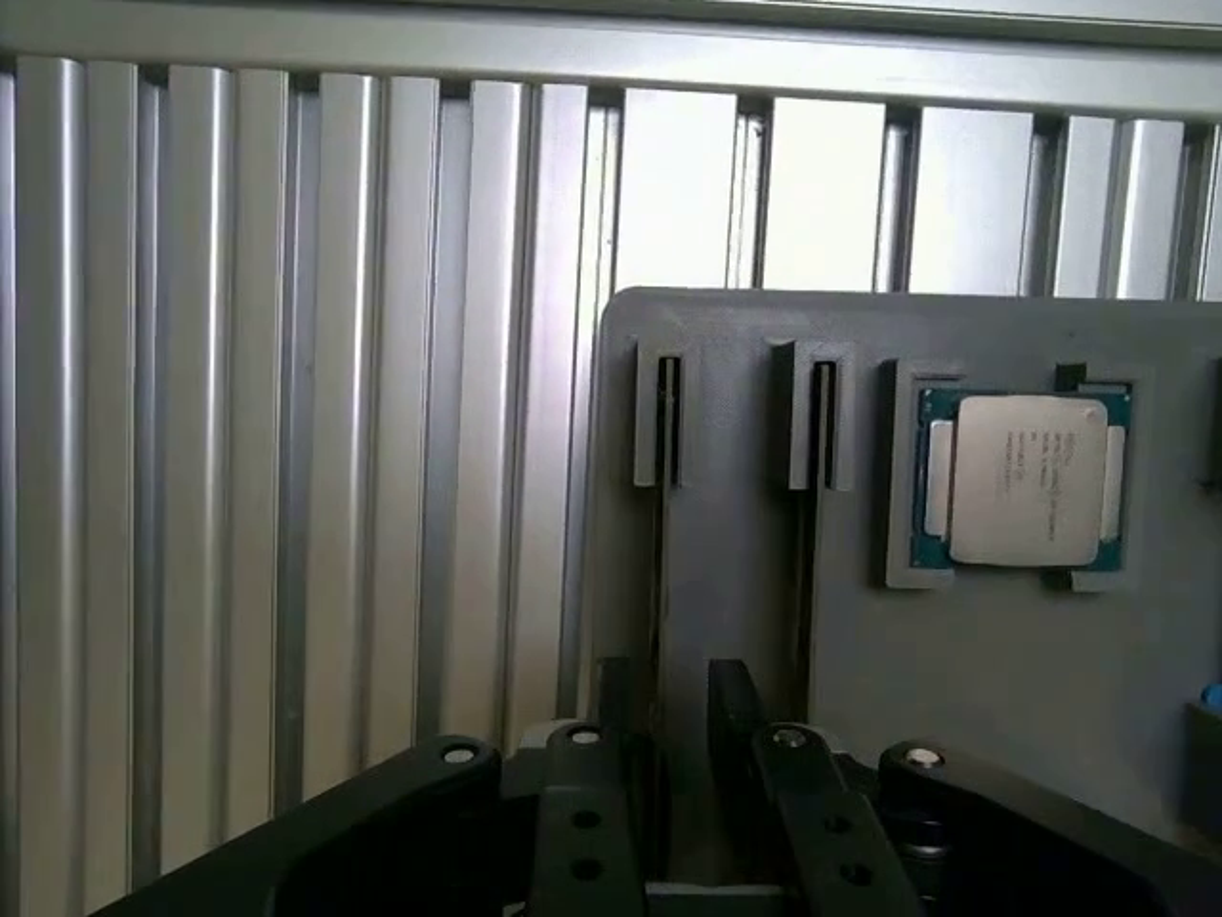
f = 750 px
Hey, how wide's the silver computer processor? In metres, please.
0.037m

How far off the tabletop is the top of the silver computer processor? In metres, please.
0.021m

